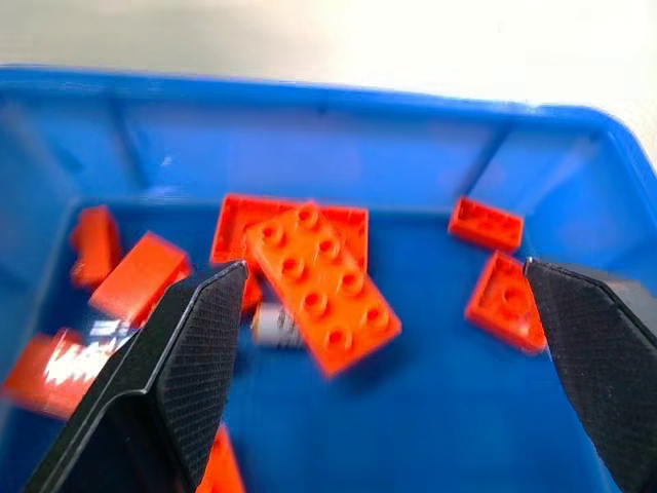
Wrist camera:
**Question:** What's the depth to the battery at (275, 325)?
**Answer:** About 5.8 inches from the camera.

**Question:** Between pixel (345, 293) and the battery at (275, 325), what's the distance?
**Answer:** Close to 1.1 inches.

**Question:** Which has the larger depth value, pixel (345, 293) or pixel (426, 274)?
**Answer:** The farther one is pixel (426, 274).

